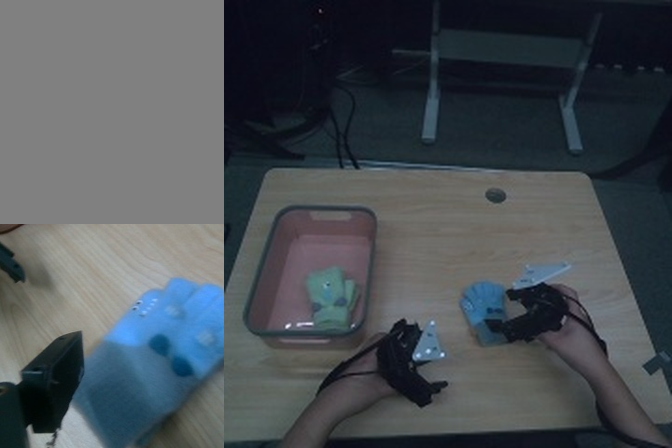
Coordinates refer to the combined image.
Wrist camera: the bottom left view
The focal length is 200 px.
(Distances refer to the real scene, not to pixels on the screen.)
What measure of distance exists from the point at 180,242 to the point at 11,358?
0.607ft

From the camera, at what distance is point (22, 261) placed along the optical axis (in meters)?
0.222

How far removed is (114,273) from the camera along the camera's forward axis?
191 mm

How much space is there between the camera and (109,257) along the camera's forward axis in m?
0.201

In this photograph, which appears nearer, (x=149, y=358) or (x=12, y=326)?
(x=149, y=358)

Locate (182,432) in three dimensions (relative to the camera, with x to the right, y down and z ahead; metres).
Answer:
(0.045, 0.061, 0.123)

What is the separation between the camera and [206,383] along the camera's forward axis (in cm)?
13.2

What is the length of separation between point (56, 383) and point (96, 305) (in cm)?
11.6

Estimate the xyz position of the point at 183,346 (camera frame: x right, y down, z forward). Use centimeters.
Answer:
(4.7, 0.7, 12.9)

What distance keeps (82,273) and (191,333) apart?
0.397ft

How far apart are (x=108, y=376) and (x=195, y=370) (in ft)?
0.177

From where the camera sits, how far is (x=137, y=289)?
0.583ft

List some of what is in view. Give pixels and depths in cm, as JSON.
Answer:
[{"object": "little blue glove", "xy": [173, 359], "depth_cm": 12.7}]

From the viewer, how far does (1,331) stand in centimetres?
18.8

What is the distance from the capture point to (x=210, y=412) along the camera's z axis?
0.125 meters

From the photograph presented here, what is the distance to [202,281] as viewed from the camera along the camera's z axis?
0.168m

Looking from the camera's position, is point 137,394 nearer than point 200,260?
Yes

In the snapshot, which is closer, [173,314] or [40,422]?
[40,422]
